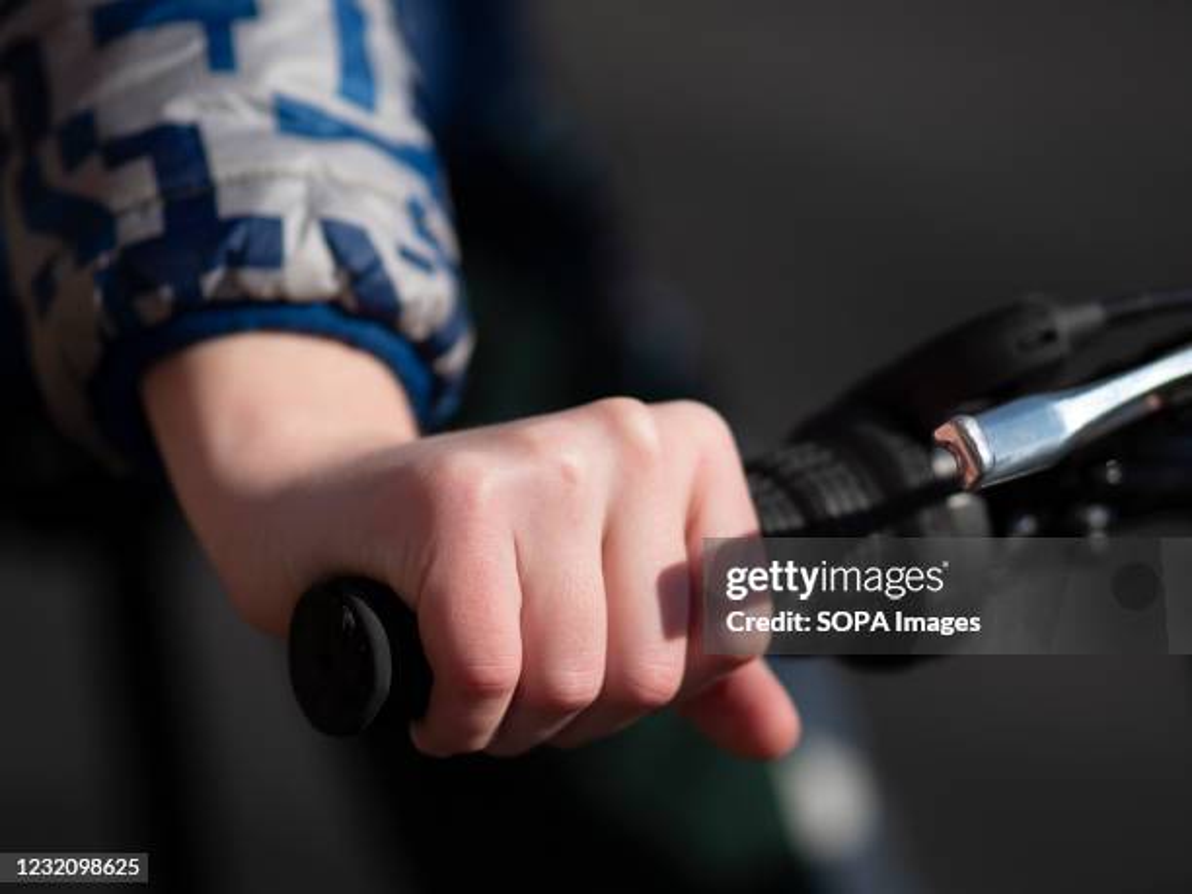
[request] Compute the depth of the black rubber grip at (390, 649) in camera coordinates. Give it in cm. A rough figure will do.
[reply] ~39 centimetres
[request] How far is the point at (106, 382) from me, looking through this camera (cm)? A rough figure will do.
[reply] ~47 centimetres
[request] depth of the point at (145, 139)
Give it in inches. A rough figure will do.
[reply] ~18 inches
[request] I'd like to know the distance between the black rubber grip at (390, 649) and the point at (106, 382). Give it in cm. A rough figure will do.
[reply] ~12 centimetres
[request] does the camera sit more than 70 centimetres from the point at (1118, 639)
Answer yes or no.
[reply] no
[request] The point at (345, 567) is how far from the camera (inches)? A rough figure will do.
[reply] ~16 inches
